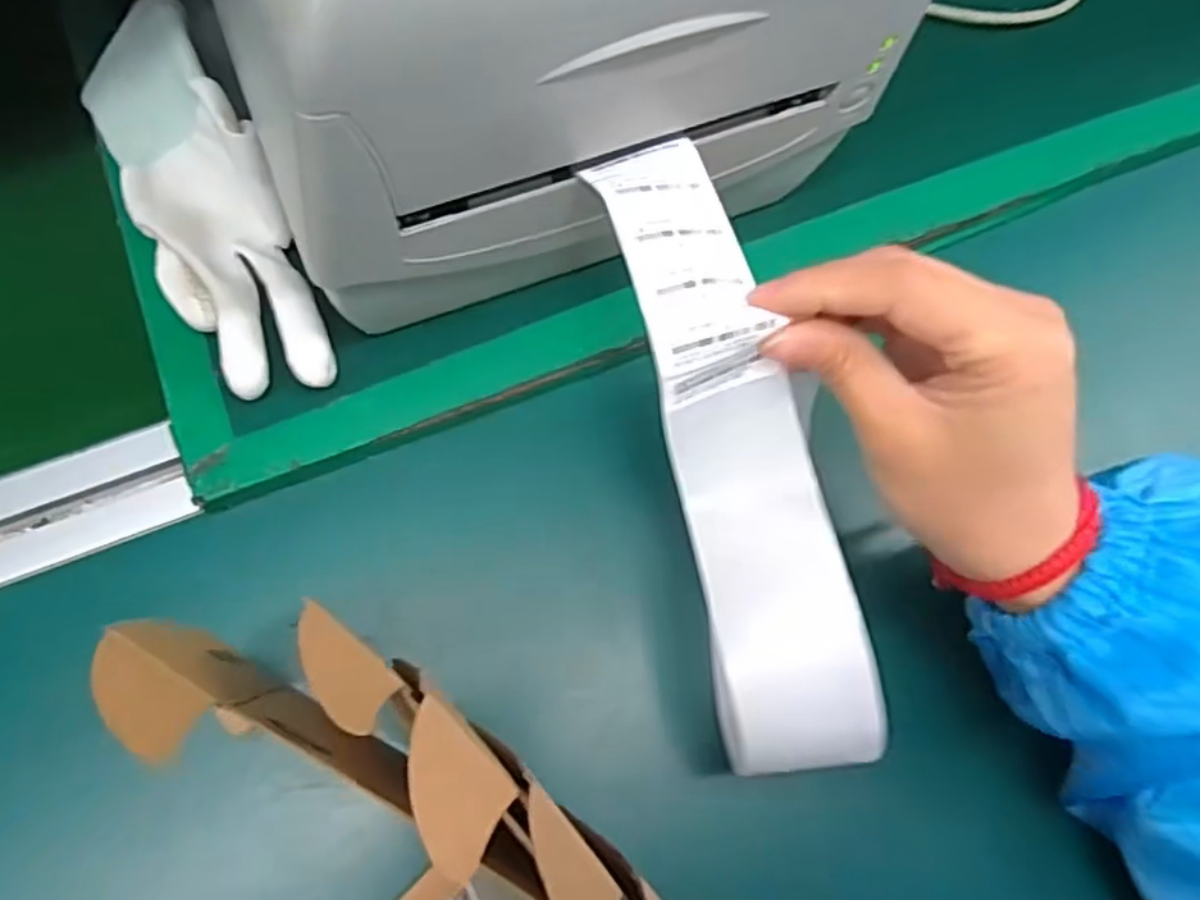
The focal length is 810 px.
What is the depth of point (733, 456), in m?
0.240
